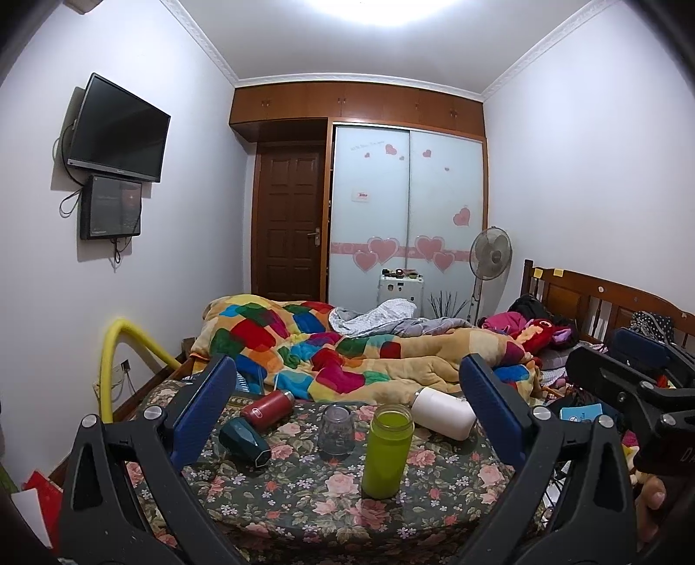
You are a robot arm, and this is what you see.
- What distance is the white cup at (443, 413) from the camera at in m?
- About 0.45 metres from the camera.
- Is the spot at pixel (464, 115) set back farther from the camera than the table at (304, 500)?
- yes
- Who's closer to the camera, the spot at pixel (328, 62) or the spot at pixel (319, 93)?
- Closer: the spot at pixel (328, 62)
